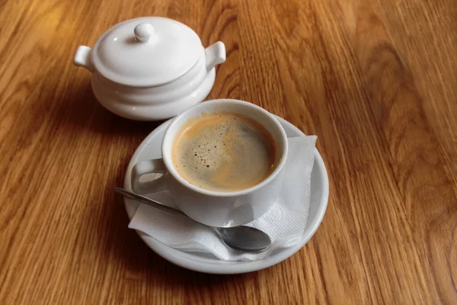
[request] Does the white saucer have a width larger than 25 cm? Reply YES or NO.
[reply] NO
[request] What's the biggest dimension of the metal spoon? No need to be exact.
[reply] 12 cm
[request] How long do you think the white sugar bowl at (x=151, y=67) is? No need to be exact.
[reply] 13 cm
